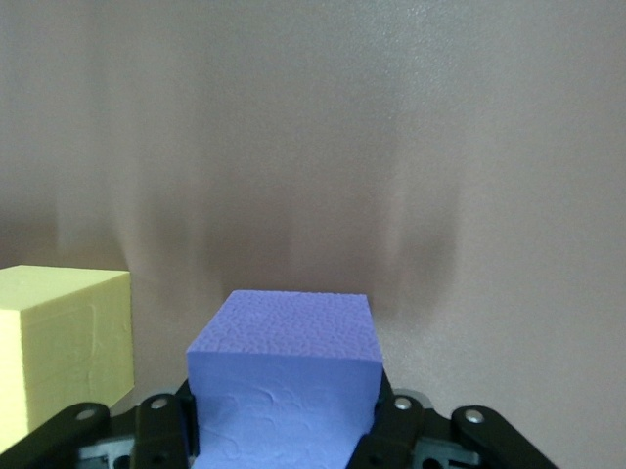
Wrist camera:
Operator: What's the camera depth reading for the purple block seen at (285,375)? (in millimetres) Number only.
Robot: 114
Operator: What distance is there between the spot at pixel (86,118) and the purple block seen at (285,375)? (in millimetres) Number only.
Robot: 152
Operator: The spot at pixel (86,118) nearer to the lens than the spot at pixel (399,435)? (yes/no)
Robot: no
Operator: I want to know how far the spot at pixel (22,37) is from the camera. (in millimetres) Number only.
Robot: 174
